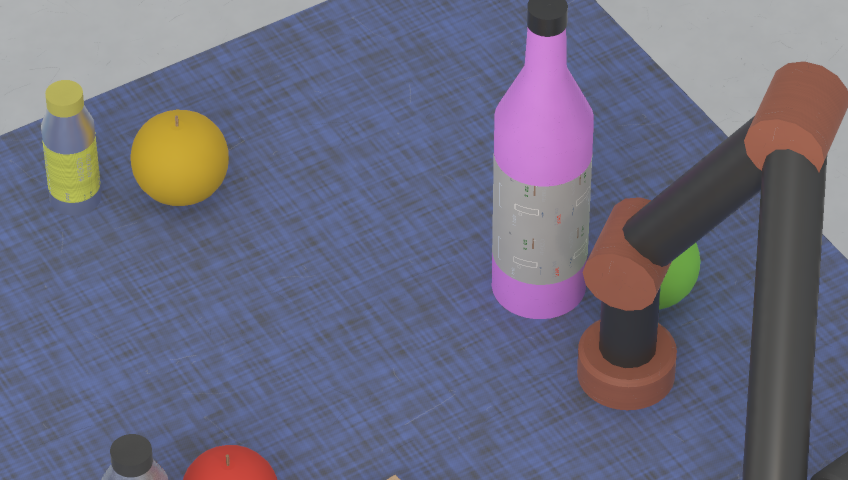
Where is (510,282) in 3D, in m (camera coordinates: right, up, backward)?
(0.068, -0.034, -2.676)

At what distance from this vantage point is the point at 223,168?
2.756 meters

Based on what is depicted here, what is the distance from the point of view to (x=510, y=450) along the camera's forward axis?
8.530 ft

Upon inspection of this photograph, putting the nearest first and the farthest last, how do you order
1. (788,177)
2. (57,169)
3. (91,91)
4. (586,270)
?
(788,177), (586,270), (57,169), (91,91)

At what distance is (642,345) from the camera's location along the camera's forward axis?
259.6cm

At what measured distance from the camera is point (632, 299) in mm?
2538

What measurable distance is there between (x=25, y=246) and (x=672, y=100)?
56.0cm

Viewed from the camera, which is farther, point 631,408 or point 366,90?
point 366,90

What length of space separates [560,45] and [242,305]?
36.7cm

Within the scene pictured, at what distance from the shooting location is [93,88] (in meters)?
3.948

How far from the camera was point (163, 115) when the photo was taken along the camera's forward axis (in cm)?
275.6

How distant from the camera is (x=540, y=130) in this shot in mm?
2553

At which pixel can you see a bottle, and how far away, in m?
[542, 176], 2.578 m

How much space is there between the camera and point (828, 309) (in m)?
2.700

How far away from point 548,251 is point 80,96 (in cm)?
39.6

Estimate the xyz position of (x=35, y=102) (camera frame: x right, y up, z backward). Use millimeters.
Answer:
(-451, 160, -3932)

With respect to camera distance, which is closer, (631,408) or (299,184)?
(631,408)

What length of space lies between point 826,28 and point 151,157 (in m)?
1.470
